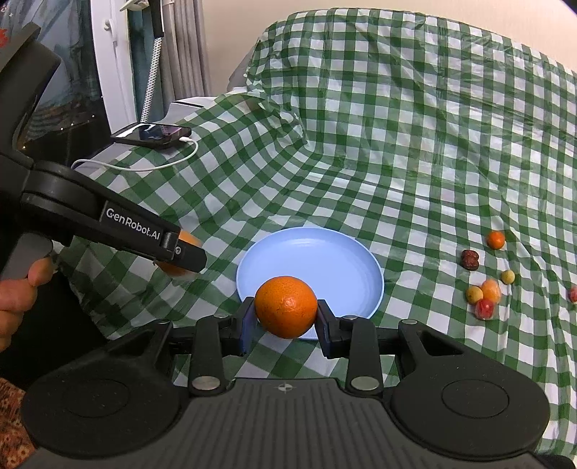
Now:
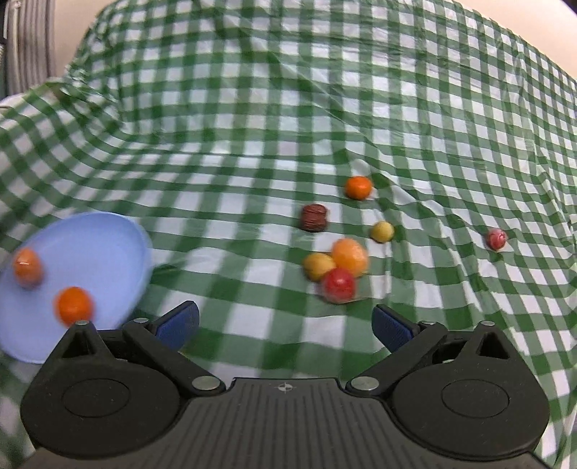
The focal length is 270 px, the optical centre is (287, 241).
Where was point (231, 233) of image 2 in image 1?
[421, 262]
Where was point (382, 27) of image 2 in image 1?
[521, 98]
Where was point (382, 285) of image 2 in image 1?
[504, 312]
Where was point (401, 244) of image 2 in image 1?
[517, 287]
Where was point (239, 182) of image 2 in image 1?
[419, 221]
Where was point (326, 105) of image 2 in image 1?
[477, 163]
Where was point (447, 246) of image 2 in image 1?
[543, 293]
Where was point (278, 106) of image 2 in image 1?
[441, 157]
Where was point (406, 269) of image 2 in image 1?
[518, 305]
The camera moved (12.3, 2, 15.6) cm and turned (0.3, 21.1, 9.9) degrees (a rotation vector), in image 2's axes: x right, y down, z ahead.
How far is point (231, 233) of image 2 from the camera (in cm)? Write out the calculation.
Same point in image 1: (421, 262)
Lens distortion: too large to triangulate
Depth by eye ~ 29.1 cm
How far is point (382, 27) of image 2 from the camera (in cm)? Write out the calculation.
Same point in image 1: (521, 98)
Lens distortion: too large to triangulate
Depth by eye ~ 39.4 cm
